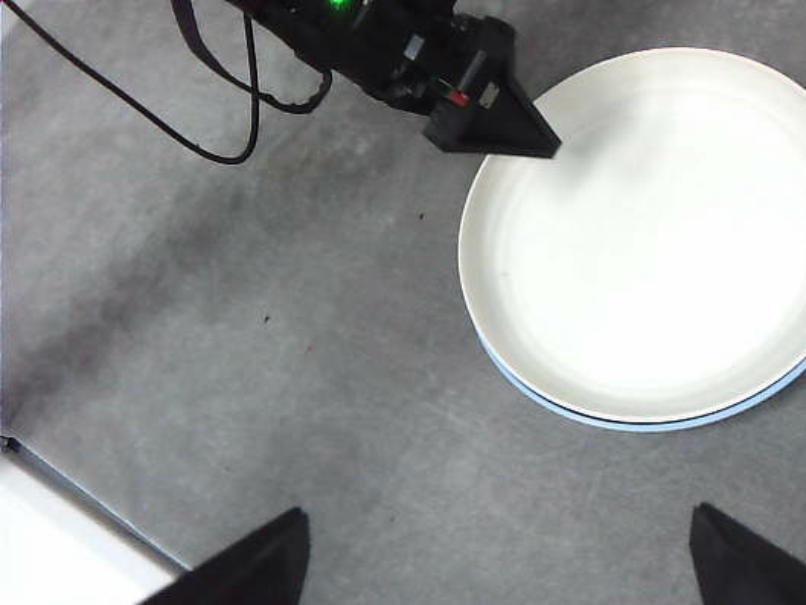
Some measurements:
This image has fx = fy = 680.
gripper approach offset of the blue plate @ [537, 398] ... 0.222 m.
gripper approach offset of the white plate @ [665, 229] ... 0.276 m.
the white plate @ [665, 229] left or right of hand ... Right.
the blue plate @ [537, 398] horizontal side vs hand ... Right.
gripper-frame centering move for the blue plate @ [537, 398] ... Right: 0.019 m and down: 0.074 m.
